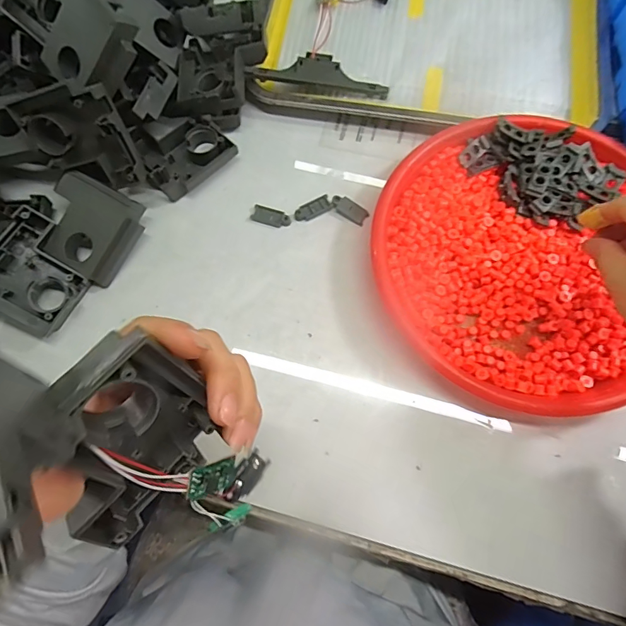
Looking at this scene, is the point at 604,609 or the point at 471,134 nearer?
the point at 604,609

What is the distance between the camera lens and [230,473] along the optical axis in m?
0.223

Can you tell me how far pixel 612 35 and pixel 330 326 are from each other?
416 mm

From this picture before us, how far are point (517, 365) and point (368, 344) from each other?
0.116m

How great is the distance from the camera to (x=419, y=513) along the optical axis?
30.5cm

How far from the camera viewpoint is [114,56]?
0.317m

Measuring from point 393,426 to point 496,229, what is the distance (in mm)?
185

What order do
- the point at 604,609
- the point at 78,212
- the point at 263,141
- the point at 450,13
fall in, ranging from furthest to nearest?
the point at 450,13 > the point at 263,141 > the point at 78,212 > the point at 604,609

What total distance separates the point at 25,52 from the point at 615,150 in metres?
0.496

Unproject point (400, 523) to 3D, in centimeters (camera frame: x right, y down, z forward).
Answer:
(6.3, 15.3, 30.3)

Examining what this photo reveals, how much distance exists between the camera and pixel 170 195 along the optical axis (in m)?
0.383

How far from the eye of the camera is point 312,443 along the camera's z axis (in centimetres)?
32.2

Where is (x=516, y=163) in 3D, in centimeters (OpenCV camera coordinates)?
(17.7, -13.0, 36.3)

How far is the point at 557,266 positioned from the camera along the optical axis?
13.42 inches

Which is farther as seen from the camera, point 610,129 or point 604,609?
point 610,129

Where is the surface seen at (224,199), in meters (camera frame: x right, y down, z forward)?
(-0.082, -0.106, 0.387)

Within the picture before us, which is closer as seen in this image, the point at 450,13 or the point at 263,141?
the point at 263,141

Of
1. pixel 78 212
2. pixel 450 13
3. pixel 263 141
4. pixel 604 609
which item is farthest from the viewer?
pixel 450 13

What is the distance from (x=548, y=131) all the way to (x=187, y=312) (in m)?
0.353

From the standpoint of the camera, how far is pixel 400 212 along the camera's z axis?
14.06 inches

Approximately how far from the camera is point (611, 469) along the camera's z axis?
30.9 cm

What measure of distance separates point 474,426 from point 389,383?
72 millimetres

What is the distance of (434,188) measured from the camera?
0.364m
